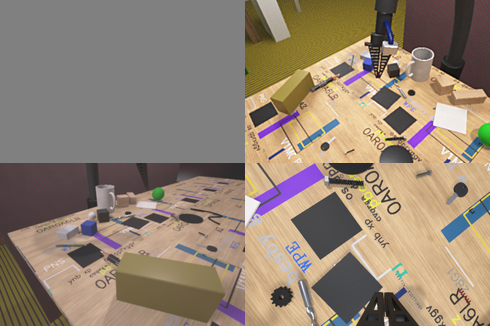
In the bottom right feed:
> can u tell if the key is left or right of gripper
right
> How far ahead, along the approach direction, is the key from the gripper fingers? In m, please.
0.184 m
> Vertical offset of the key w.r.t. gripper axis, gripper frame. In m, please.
up 0.088 m
